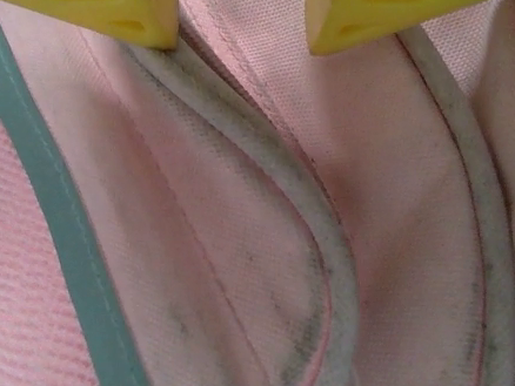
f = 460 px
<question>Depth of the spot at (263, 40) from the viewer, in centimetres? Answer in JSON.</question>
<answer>{"estimate_cm": 10.3}</answer>
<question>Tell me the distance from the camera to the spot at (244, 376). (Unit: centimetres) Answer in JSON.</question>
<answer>{"estimate_cm": 8.4}</answer>
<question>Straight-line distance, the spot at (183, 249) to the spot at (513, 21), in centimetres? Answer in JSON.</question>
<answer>{"estimate_cm": 8.0}</answer>
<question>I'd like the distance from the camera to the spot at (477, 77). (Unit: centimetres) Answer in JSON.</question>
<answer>{"estimate_cm": 9.6}</answer>
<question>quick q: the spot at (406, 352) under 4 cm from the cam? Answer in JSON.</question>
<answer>{"estimate": false}</answer>
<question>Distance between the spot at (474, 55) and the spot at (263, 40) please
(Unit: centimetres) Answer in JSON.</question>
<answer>{"estimate_cm": 4.4}</answer>
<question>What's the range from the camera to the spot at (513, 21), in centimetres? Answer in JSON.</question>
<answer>{"estimate_cm": 9.2}</answer>
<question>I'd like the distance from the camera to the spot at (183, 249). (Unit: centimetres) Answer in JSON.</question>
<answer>{"estimate_cm": 9.5}</answer>
